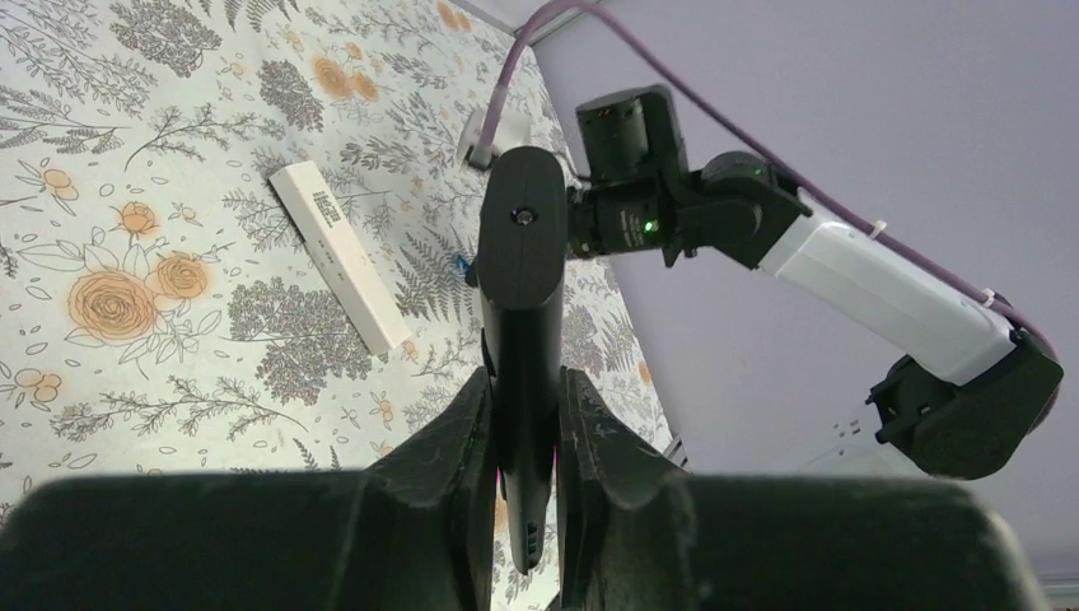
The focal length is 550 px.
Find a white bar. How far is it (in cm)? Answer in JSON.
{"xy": [312, 206], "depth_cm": 39.0}
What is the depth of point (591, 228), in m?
0.428
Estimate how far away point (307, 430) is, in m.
0.360
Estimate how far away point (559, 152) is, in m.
0.888
